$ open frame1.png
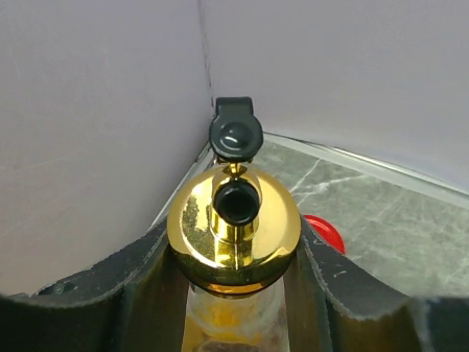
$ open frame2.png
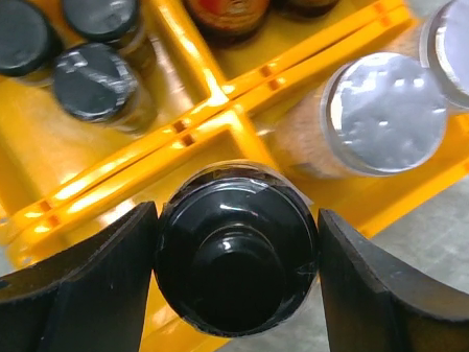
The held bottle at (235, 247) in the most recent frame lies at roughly 11.8 cm from the camera.
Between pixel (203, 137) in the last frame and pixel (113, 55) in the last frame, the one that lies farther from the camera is pixel (203, 137) in the last frame.
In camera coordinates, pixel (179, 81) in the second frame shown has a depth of 31.9 cm.
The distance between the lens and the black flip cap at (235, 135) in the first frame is 10.5 cm.
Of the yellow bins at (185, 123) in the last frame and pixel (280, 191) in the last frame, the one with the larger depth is the yellow bins at (185, 123) in the last frame.
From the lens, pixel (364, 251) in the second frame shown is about 10.0 cm away.
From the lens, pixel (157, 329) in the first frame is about 9.3 cm away.
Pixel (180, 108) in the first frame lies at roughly 52.1 cm from the camera.
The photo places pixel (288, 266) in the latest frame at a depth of 13.2 cm.
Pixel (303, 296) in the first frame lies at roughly 8.7 cm from the camera.
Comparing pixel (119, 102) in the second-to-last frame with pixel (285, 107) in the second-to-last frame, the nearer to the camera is pixel (119, 102) in the second-to-last frame.
